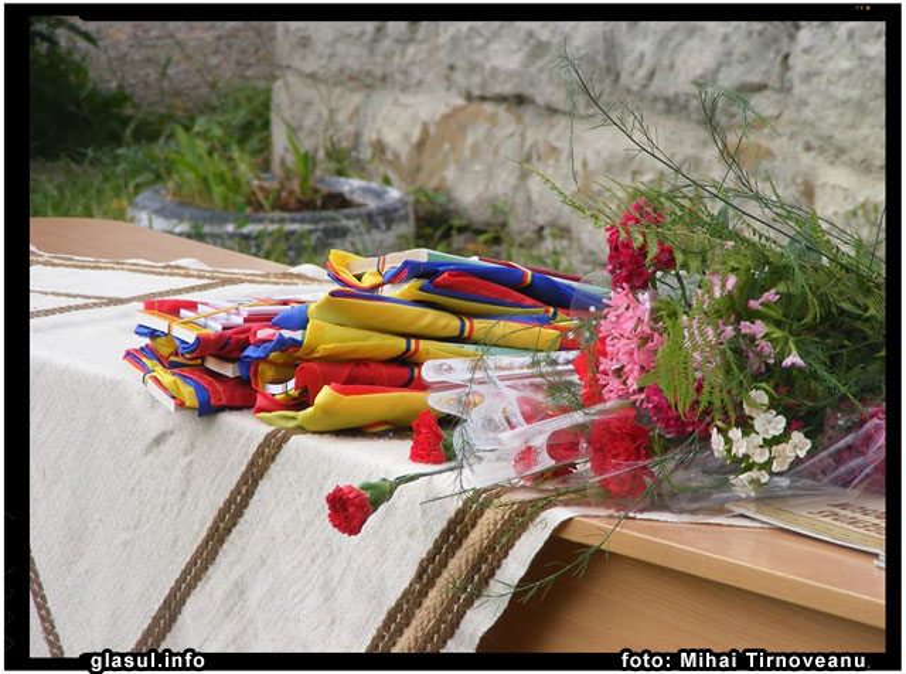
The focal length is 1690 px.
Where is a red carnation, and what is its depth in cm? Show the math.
Pixel: (620, 453)
Edges: (616, 414), (626, 496)
Span in the image = sqrt((626 - 616)^2 + (496 - 414)^2) = 83 px
Physical span ≈ 6.5 cm
Distance = focal length * physical span / span in the image = 1690 * 6.5 / 83 = 132.3 cm
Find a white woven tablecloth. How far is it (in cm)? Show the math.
Pixel: (183, 477)
Edges: (30, 398), (477, 642)
Span in the image = sqrt((477 - 30)^2 + (642 - 398)^2) = 509 px
Physical span ≈ 49.9 cm
Distance = focal length * physical span / span in the image = 1690 * 49.9 / 509 = 165.7 cm
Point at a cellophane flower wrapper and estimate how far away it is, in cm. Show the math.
Pixel: (661, 480)
Edges: (432, 400), (882, 489)
Span in the image = sqrt((882 - 432)^2 + (489 - 400)^2) = 459 px
Physical span ≈ 37.2 cm
Distance = focal length * physical span / span in the image = 1690 * 37.2 / 459 = 137.0 cm
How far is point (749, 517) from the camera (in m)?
1.325
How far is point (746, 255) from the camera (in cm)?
132.1
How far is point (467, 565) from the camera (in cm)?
136.7
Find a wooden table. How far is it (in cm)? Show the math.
Pixel: (639, 558)
Edges: (30, 225), (879, 650)
Span in the image = sqrt((879 - 30)^2 + (650 - 225)^2) = 949 px
Physical span ≈ 73.6 cm
Distance = focal length * physical span / span in the image = 1690 * 73.6 / 949 = 131.1 cm
